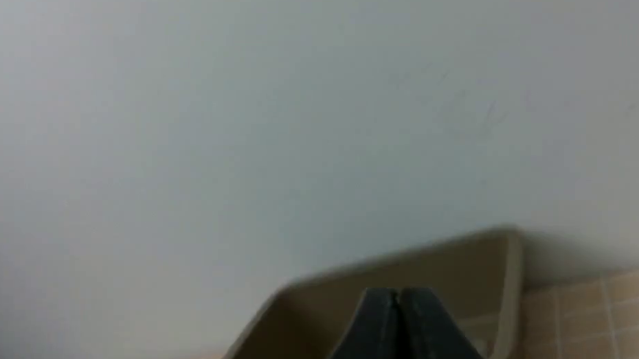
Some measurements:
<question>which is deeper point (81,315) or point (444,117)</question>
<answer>point (81,315)</answer>
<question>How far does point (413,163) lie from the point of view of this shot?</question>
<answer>62.6 centimeters</answer>
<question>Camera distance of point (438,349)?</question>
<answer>8.9 centimeters</answer>
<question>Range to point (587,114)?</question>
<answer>54.1 centimeters</answer>
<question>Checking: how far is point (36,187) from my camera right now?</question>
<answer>83.3 centimeters</answer>
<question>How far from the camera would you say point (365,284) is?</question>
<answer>67.4 centimeters</answer>
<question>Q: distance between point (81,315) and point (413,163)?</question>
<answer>57.7 centimeters</answer>
